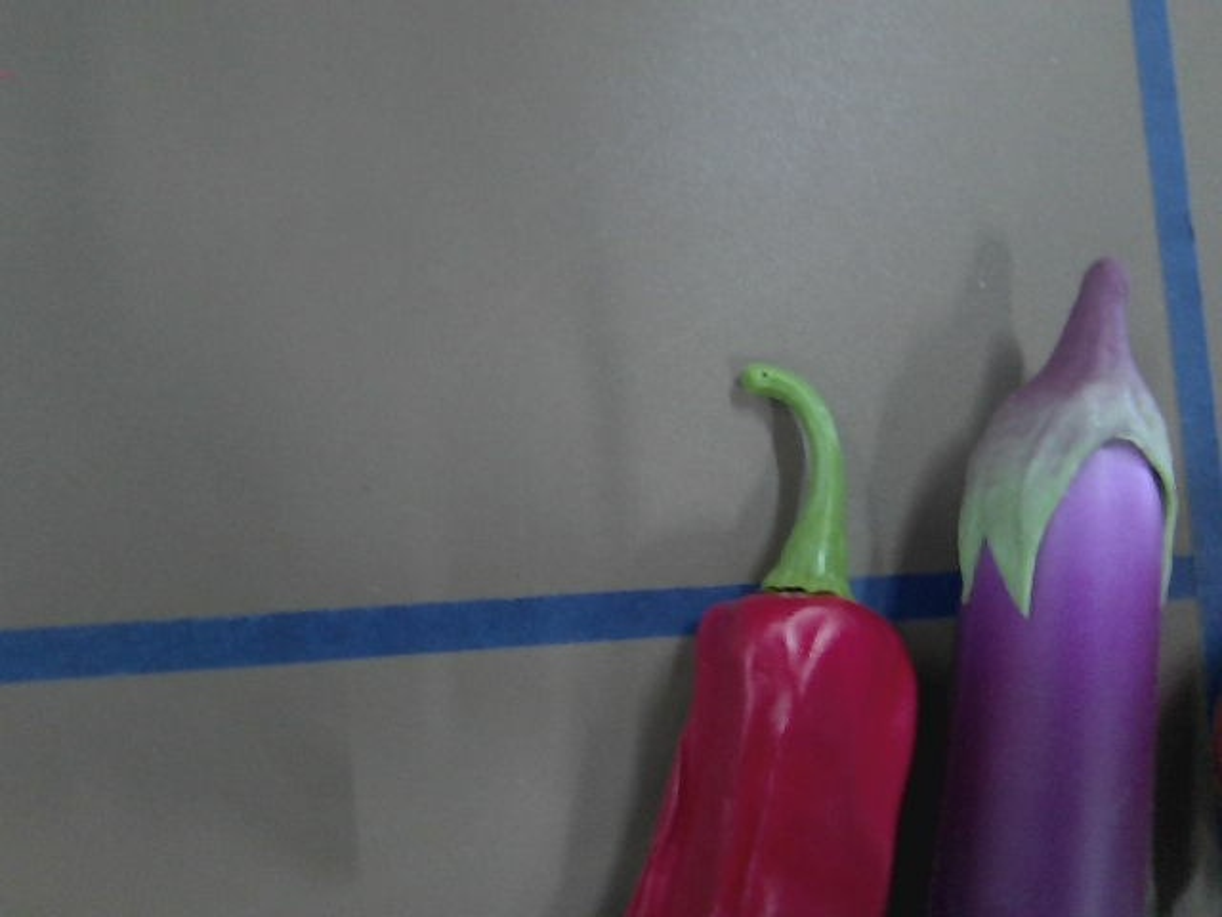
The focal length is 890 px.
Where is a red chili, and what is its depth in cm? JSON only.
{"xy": [783, 801], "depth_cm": 15.2}
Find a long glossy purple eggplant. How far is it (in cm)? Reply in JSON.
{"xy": [1066, 524], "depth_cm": 16.0}
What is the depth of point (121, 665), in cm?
16.7
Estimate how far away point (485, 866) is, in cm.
17.5
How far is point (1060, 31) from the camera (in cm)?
20.7
